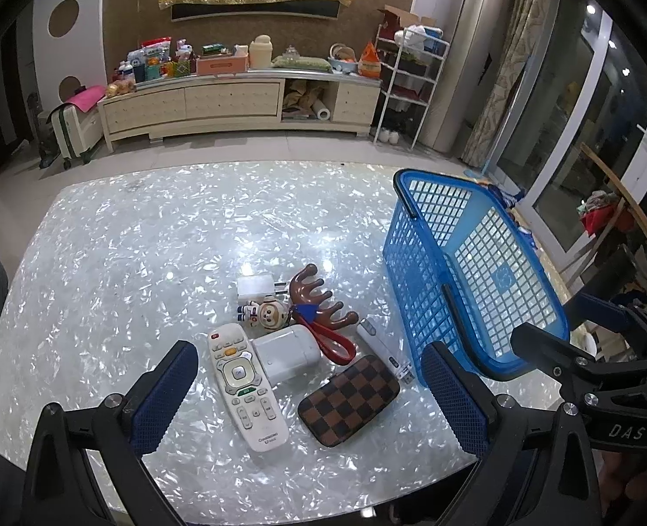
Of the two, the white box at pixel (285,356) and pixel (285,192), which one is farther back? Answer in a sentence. Of the white box at pixel (285,356) and pixel (285,192), the more remote from the camera is pixel (285,192).
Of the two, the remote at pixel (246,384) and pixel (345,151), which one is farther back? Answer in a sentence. Of the remote at pixel (246,384) and pixel (345,151), the more remote from the camera is pixel (345,151).
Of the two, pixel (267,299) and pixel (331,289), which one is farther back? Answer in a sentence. Of pixel (267,299) and pixel (331,289), the more remote from the camera is pixel (331,289).
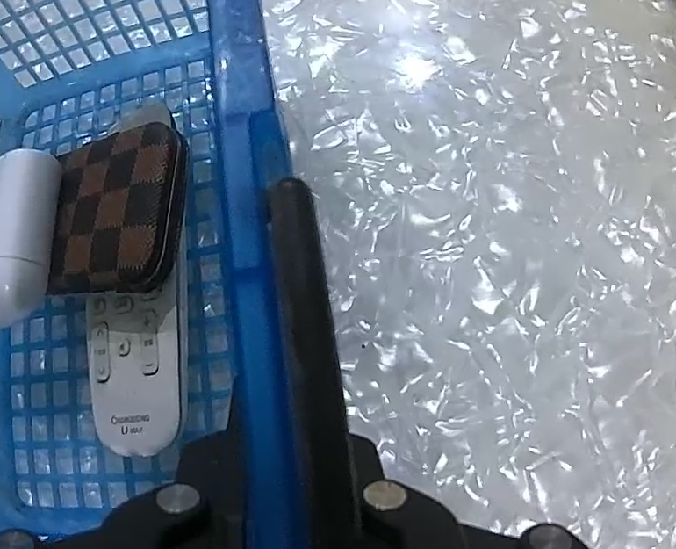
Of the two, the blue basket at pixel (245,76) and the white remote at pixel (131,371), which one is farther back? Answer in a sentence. Of the blue basket at pixel (245,76) and the white remote at pixel (131,371), the more remote from the camera is the white remote.
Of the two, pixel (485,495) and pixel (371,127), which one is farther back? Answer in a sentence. Of pixel (485,495) and pixel (371,127), the more remote from the camera is pixel (371,127).
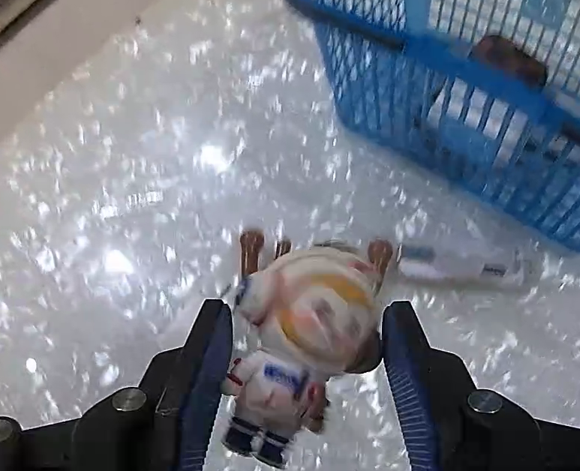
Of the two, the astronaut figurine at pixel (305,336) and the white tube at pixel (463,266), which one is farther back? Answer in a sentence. Of the astronaut figurine at pixel (305,336) and the white tube at pixel (463,266), the more remote from the camera is the white tube.
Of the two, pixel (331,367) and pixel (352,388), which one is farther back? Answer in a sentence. Of pixel (331,367) and pixel (352,388), the more remote from the camera is pixel (352,388).
